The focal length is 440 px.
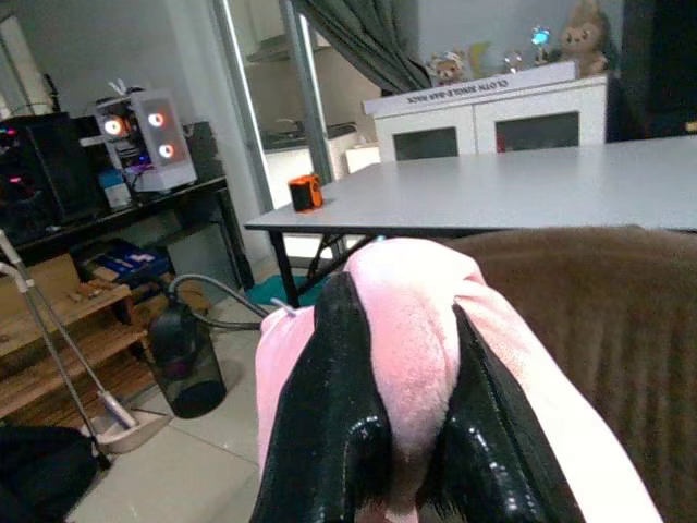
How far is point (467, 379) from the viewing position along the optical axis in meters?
0.064

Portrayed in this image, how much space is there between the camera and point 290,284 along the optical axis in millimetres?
1174

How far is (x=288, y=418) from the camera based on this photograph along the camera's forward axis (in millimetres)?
58

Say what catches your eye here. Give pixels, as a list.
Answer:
- grey table (489, 192)

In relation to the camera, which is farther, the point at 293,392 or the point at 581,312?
the point at 581,312

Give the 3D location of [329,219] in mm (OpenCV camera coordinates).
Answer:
(-46, -95, 1050)

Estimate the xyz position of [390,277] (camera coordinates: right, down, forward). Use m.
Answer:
(0.007, 0.003, 0.074)

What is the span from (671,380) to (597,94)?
40.27 inches

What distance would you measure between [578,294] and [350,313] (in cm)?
61.4

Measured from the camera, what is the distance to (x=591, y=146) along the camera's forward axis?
48.70 inches

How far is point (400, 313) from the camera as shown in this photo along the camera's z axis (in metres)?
0.068

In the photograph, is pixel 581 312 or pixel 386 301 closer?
pixel 386 301

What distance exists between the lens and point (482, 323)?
87 mm

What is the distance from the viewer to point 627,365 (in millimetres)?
544

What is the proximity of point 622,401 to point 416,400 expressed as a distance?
606 millimetres

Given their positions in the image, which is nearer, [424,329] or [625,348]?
[424,329]

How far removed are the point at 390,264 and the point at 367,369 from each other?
0.021m

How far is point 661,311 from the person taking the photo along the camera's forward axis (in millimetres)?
536
